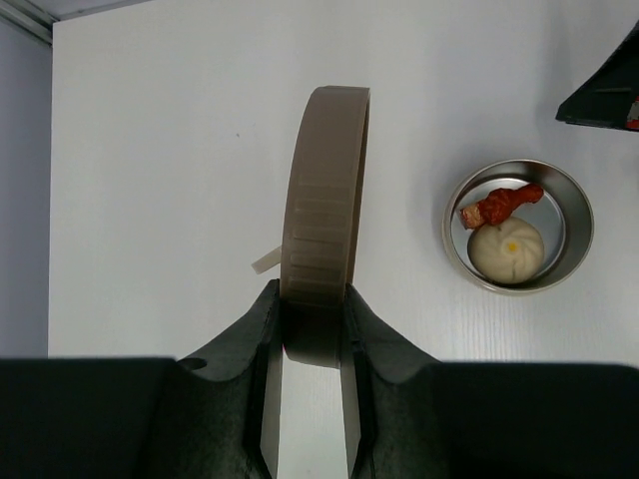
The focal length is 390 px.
### Find the distance between the point at (24, 51) and the camera. Use meters. Number only.
0.513

### Compute the depth of the point at (238, 300) in camera coordinates. Use meters. Number only.
0.424

### Find the depth of the point at (64, 57). Use meters. Number only.
0.509

